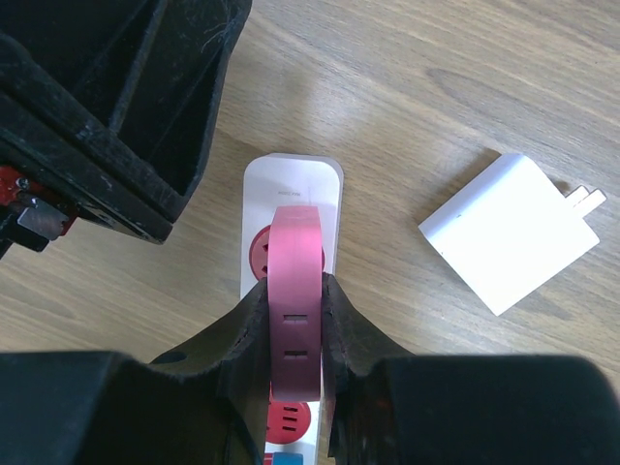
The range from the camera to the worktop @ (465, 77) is 18.5 centimetres.
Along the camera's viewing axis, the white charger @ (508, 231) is 17.0 centimetres out.
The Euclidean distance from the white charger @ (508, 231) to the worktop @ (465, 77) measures 7.7 centimetres.
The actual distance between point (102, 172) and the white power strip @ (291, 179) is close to 11.7 centimetres.
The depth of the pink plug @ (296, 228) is 12.4 centimetres.
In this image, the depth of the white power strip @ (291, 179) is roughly 17.6 centimetres.
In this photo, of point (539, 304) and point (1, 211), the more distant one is point (539, 304).
